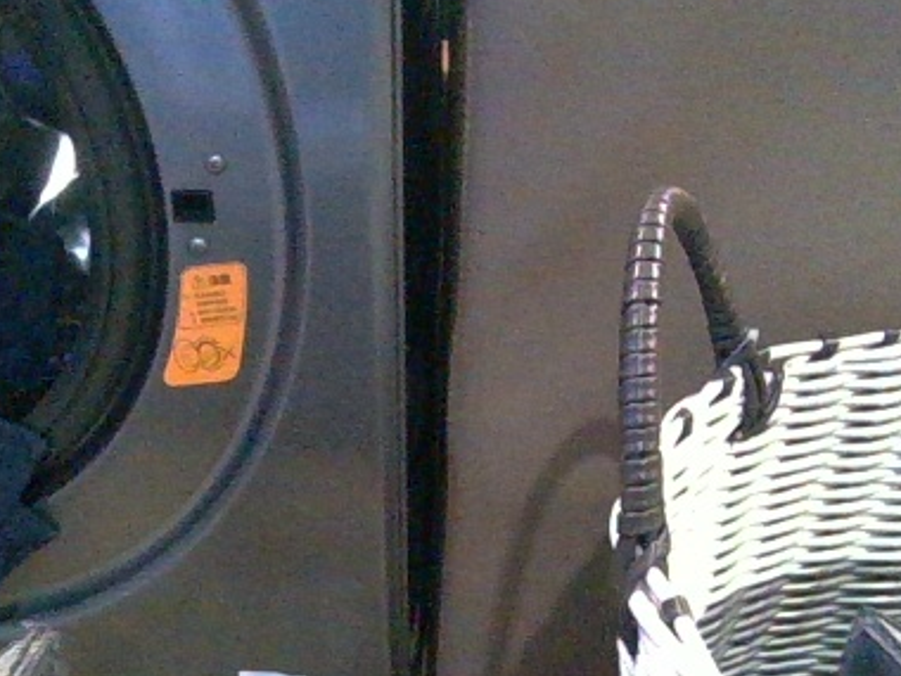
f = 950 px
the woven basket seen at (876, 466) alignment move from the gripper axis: 0.23 m right, 0.16 m down.
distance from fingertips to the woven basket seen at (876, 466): 0.40 m.
